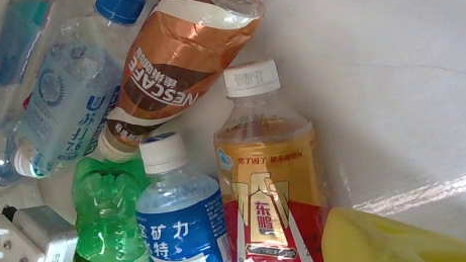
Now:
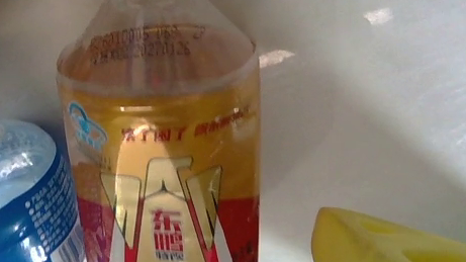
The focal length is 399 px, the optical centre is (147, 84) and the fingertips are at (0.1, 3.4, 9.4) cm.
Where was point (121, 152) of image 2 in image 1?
[239, 169]
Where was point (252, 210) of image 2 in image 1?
[314, 214]
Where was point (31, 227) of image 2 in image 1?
[207, 218]
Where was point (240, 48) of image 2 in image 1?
[298, 122]
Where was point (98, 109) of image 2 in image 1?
[229, 150]
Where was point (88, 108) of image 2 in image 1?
[225, 150]
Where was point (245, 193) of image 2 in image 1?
[307, 201]
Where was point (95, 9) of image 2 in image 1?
[230, 110]
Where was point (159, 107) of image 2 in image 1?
[254, 147]
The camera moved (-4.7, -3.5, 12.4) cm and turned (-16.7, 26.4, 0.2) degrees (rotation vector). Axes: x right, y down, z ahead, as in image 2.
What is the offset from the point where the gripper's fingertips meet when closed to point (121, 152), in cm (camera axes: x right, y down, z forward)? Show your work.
Same point in image 1: (239, 169)
Lens distortion: small
With the camera's turn undone = (239, 169) rotated by (16.7, -26.4, -0.2) degrees = (51, 49)
Shift in y = 49 - 152 = -103 px
Pixels from centre = 49 - 84 = -35 px
Depth = (focal length · move down - pixels from centre · move ahead) / shift = (399 · (-3.5) - (-35) · 12.4) / (-103) = (-1396.5 - (-434)) / (-103) = -962.5 / (-103) = 9.3 cm
Right of the camera = (x - centre x) · depth / focal length = (121 - 147) · 9.3 / 399 = -0.6 cm
Down from the camera = (y - centre y) · depth / focal length = (152 - 84) · 9.3 / 399 = 1.6 cm
Offset = (right, down, depth) - fingertips = (-0.6, 1.6, 9.3) - (0.1, 3.4, 9.4) = (-0.7, -1.8, -0.1) cm
Between the fingers? maybe
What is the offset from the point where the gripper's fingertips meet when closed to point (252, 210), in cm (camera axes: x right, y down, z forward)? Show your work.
Same point in image 1: (314, 214)
Lens distortion: small
With the camera's turn undone = (314, 214) rotated by (16.7, -26.4, -0.2) degrees = (117, 86)
Shift in x = 117 - 252 = -135 px
Pixels from centre = 117 - 147 = -30 px
Depth = (focal length · move right - pixels from centre · move ahead) / shift = (399 · (-4.7) - (-30) · 12.4) / (-135) = (-1875.3 - (-372)) / (-135) = -1503.3 / (-135) = 11.1 cm
Right of the camera = (x - centre x) · depth / focal length = (252 - 147) · 11.1 / 399 = 2.9 cm
Down from the camera = (y - centre y) · depth / focal length = (210 - 84) · 11.1 / 399 = 3.5 cm
Offset = (right, down, depth) - fingertips = (2.9, 3.5, 11.1) - (0.1, 3.4, 9.4) = (2.8, 0.1, 1.7) cm
Between the fingers? no
